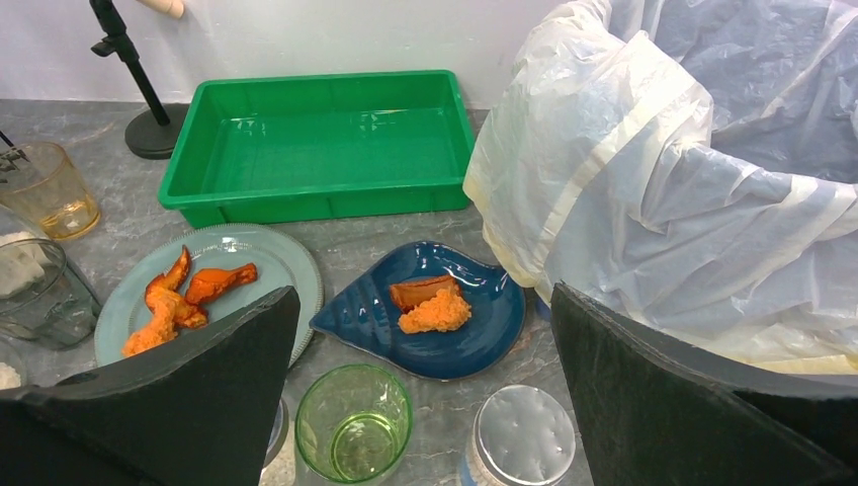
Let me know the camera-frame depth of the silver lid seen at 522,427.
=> About 10.0 in.
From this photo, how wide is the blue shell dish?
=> Somewhere near 6.7 in.
